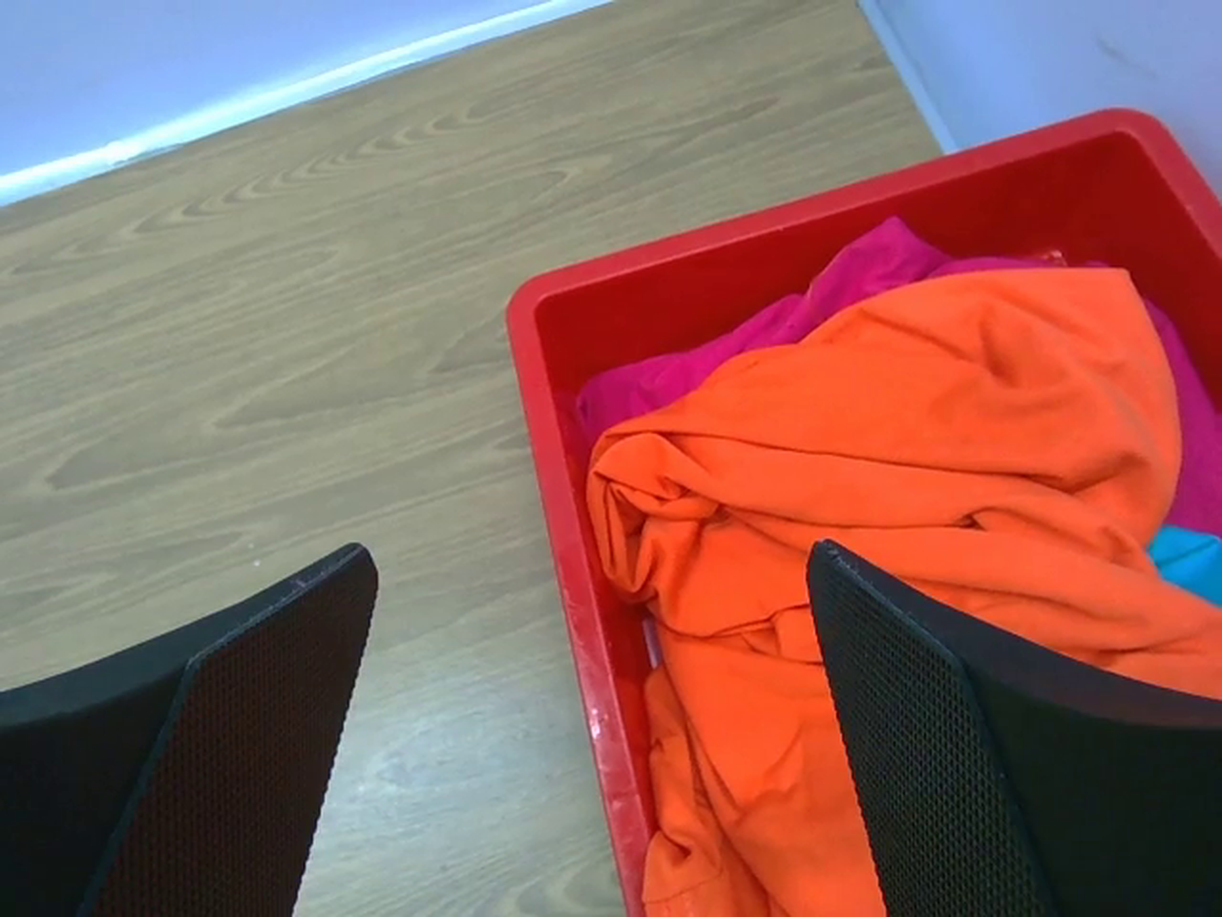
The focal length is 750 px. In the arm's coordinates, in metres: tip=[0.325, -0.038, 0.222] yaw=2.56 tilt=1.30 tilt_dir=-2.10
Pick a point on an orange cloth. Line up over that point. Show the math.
Orange cloth: pixel (974, 428)
Where the gripper would land: (671, 680)
Offset right in the picture: about 0.121 m
Offset up in the picture: about 0.082 m
Picture right, in the arm's axes = (cos(yaw), sin(yaw)) = (cos(2.56), sin(2.56)) = (-0.836, 0.549)
Picture up, in the arm's axes = (-sin(yaw), cos(yaw)) = (-0.549, -0.836)
Move = offset right * picture right + offset up * picture up = 0.121 * (-0.836, 0.549) + 0.082 * (-0.549, -0.836) = (-0.146, -0.002) m
New position = tip + move = (0.325, -0.038) + (-0.146, -0.002) = (0.179, -0.040) m
Distance to move = sqrt((-0.146)^2 + (-0.002)^2) = 0.146 m
Lined up before moving (within 0.02 m)? 0.146 >= 0.02, so no
